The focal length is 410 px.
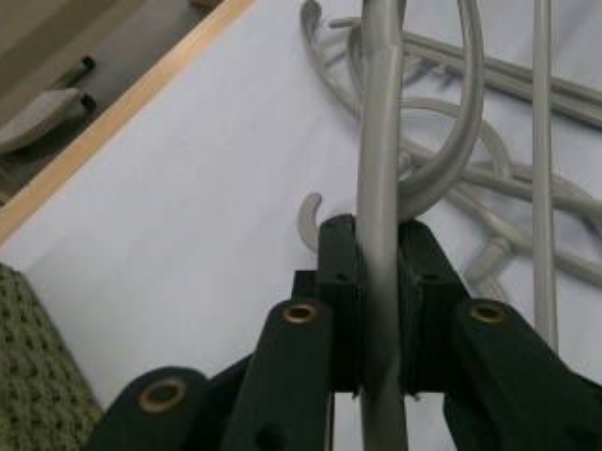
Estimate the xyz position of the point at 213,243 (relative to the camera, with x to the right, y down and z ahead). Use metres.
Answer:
(-0.062, 0.013, 0.298)

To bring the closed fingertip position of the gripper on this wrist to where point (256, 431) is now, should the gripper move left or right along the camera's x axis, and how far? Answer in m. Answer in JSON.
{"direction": "left", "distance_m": 0.023}

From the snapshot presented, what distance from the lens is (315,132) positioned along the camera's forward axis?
31.9 cm

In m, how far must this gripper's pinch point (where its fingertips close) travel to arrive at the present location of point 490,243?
0.132

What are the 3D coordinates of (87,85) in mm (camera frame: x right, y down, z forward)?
(-947, -625, 1866)

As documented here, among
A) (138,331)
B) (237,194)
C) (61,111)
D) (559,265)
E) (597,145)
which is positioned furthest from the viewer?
(61,111)

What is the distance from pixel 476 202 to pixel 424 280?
0.175m

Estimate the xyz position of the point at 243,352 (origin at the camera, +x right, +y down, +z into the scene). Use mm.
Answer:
(-34, 75, 244)

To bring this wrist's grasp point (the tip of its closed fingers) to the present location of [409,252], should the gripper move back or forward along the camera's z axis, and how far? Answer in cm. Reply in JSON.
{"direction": "back", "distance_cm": 2.1}

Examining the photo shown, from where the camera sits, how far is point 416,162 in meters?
0.244

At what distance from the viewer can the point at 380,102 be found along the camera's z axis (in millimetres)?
93

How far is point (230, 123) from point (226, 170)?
55mm

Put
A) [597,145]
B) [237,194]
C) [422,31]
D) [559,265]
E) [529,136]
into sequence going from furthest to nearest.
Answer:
[422,31]
[237,194]
[529,136]
[597,145]
[559,265]

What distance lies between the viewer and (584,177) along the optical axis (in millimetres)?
219

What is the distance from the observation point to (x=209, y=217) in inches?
12.33

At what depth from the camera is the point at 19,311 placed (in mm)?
295

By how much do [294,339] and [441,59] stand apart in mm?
286

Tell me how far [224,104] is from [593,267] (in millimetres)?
318

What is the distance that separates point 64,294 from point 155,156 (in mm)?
137

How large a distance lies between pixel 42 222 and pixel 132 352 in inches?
7.52

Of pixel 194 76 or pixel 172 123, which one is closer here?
pixel 172 123

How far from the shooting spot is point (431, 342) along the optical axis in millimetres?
76

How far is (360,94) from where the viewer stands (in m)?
0.307

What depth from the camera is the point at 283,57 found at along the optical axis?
0.390 meters

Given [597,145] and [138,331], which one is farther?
[138,331]

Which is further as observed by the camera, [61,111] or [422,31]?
[61,111]

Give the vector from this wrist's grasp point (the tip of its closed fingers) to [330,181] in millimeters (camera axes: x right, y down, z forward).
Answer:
(3, -38, 176)
